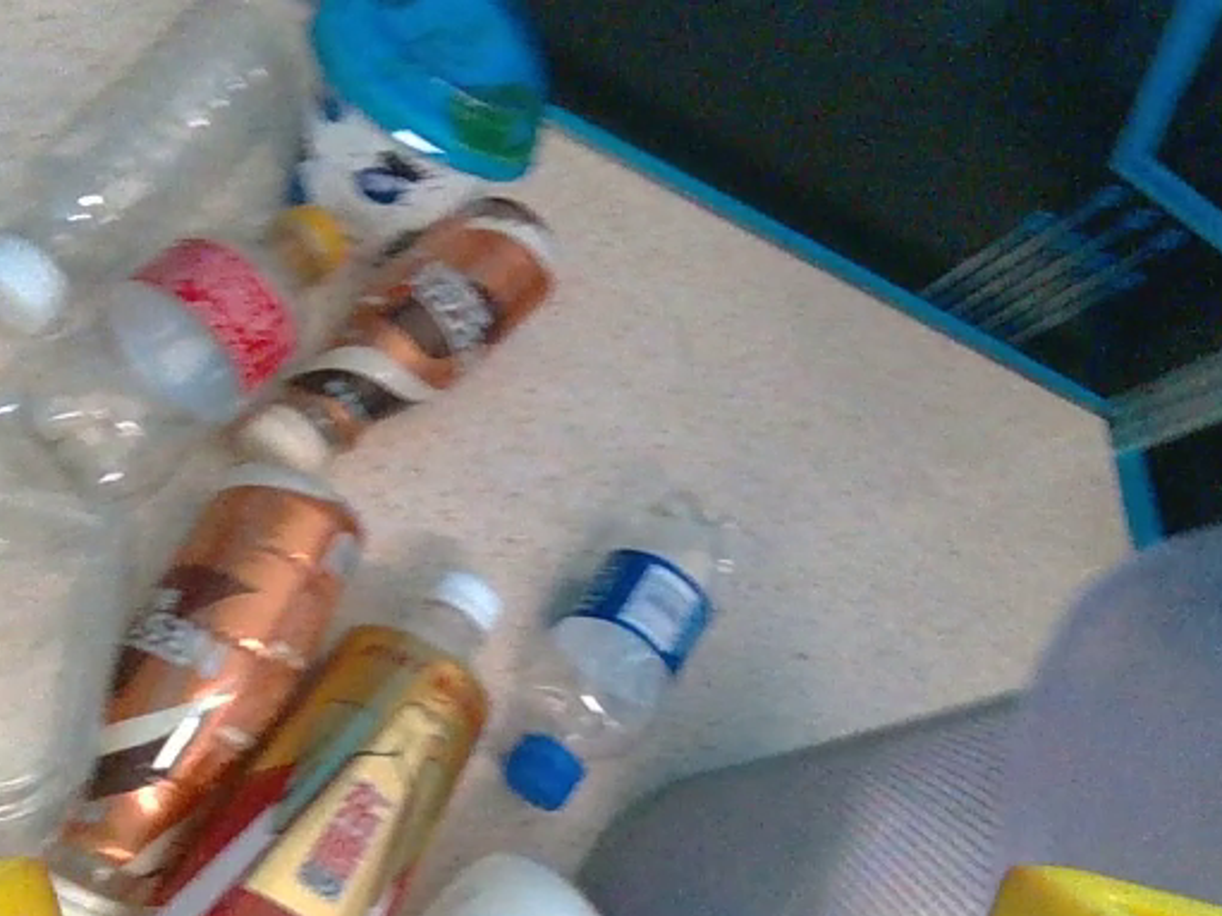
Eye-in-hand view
Which way, left or right in the camera's view, would the red-and-white label seen at (216, 281) move if kicked on the side turned toward the dark blue label seen at (637, 591)?
left

As a shutter curtain closes across the frame starting from the left, which is hidden last, the red-and-white label seen at (216, 281) or the white-labelled bottle seen at (594, 680)?
the white-labelled bottle

